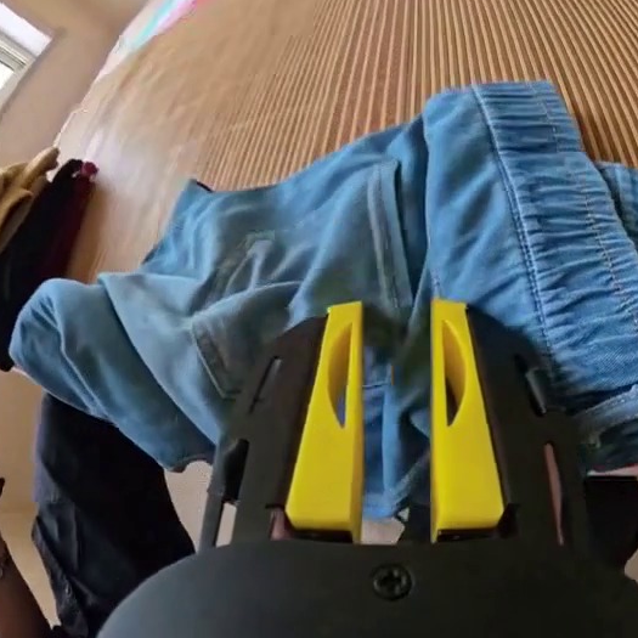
(1) With the spot at (276, 489) as zero, what's the depth of the spot at (634, 147)? Round it.
Solution: 3 inches
(2) With the spot at (343, 536) as zero, what's the depth of the spot at (577, 39)?
1) 4 inches
2) 2 inches
Solution: 1
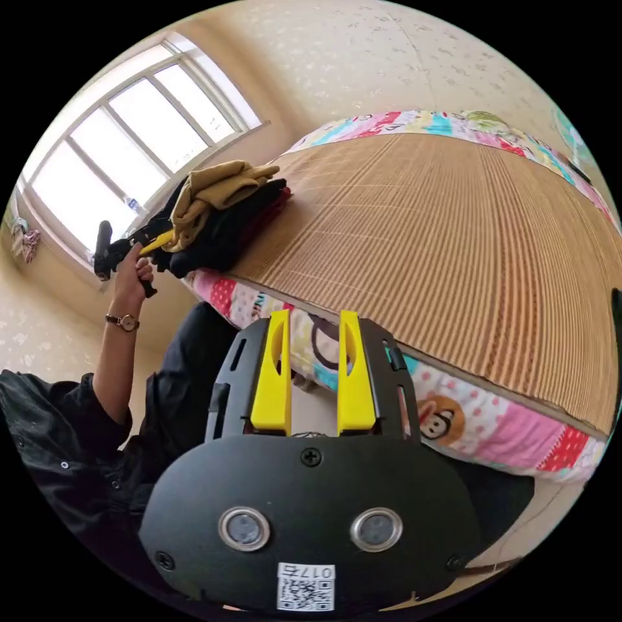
(3) With the spot at (166, 215) as zero, what's the depth of the spot at (167, 324)?
1) 32 inches
2) 64 inches
Solution: 1
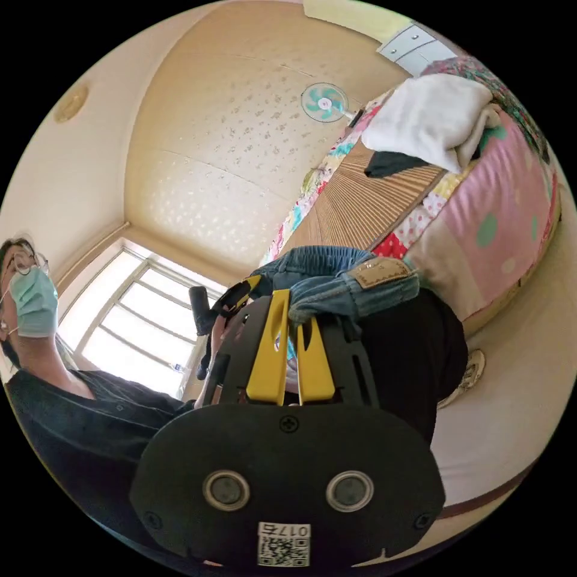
(4) With the spot at (413, 252) as zero, what's the depth of the spot at (208, 256)?
1) 80 inches
2) 144 inches
Solution: 1
